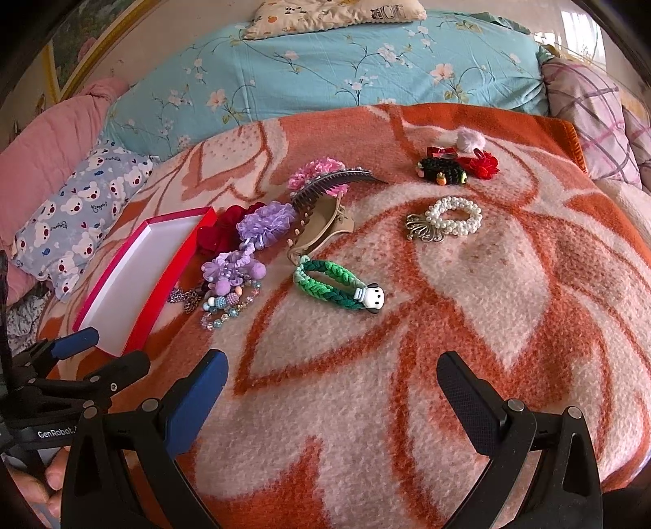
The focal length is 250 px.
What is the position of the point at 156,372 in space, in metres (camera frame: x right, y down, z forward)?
(-0.199, 0.107, 0.222)

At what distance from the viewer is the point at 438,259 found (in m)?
0.215

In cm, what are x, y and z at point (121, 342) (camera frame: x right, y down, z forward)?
(-29.5, 8.9, 25.3)

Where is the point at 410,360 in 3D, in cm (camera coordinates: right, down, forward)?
(5.2, 5.3, 15.1)

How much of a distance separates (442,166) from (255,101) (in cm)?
50.6

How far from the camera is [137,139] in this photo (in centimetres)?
56.6

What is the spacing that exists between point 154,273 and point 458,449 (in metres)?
0.444

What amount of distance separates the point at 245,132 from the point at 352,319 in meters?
0.575

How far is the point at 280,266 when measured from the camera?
10.43 inches

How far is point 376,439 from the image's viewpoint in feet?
0.407

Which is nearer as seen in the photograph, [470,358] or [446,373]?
[446,373]

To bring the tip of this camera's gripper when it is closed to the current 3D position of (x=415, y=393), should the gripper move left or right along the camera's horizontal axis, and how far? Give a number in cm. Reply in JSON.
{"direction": "right", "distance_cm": 5.1}

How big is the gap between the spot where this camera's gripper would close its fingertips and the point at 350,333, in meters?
0.049

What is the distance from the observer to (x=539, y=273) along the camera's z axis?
0.548 feet

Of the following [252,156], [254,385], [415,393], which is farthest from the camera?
[252,156]

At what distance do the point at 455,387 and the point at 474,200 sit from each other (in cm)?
25.7

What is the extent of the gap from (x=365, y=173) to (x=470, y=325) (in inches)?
10.18

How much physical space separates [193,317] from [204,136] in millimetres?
600

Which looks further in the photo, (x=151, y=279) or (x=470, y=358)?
(x=151, y=279)

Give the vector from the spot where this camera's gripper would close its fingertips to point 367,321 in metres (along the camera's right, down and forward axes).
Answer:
(0.026, -0.005, 0.051)

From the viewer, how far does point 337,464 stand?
0.389 feet

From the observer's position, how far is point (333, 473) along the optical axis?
11.5cm

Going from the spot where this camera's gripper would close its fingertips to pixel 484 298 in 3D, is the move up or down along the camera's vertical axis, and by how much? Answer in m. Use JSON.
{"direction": "up", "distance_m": 0.021}

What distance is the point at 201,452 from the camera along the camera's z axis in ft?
0.439

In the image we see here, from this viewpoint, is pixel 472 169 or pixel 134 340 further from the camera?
pixel 472 169

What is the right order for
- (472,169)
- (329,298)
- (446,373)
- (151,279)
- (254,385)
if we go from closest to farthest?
(446,373)
(254,385)
(329,298)
(472,169)
(151,279)

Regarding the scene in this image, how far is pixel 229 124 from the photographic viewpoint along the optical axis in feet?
1.819
